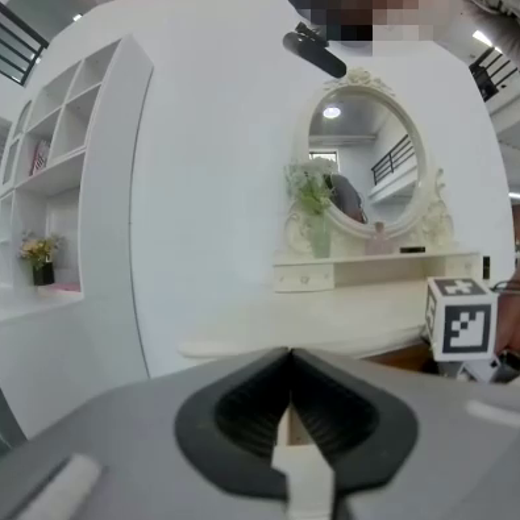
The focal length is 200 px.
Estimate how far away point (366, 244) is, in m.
0.654
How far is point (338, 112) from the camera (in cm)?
69.3
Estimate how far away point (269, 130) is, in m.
0.695
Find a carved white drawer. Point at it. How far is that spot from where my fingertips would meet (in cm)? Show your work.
Where the fingertips would meet: pixel (297, 340), depth ≈ 11.0 cm
Carved white drawer: pixel (290, 277), depth ≈ 54.8 cm
Forward = object depth - fingertip depth = 54.8 - 11.0 = 43.8 cm
Right of the fingertips ≈ 0.9 cm
Down from the fingertips ≈ 2.5 cm
Distance = sqrt(forward^2 + right^2 + down^2) = sqrt(43.8^2 + 0.9^2 + 2.5^2) = 43.9 cm
